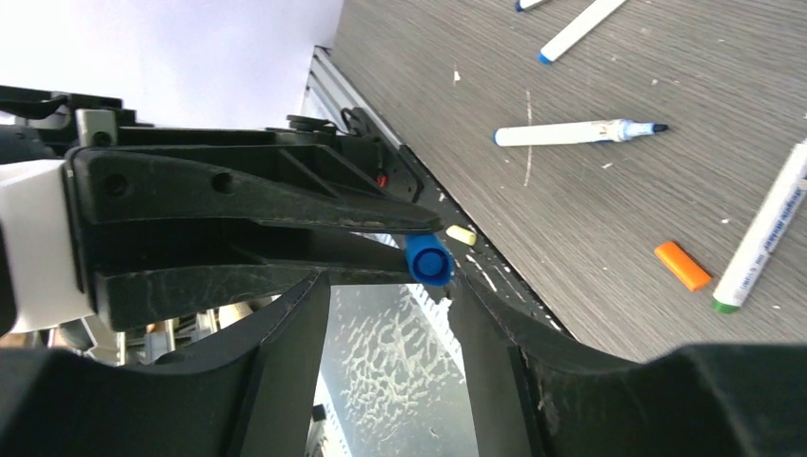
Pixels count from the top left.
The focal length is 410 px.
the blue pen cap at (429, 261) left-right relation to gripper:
right
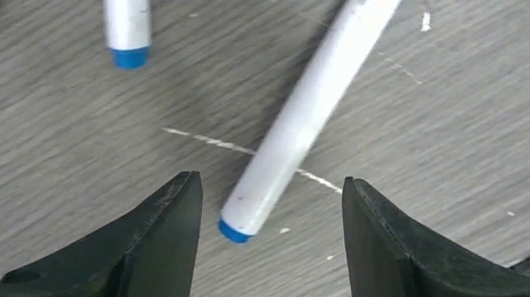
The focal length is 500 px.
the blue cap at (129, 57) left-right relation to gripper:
left
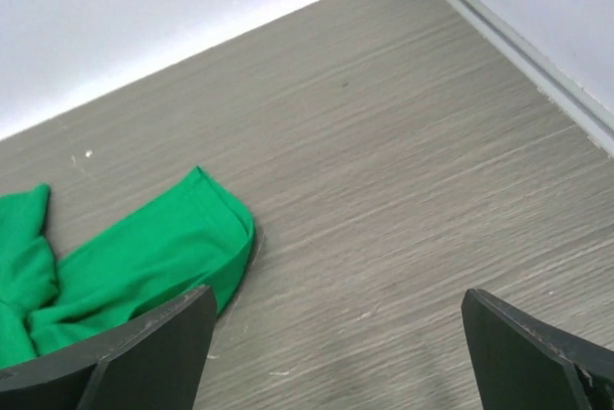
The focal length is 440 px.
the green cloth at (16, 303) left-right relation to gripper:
left
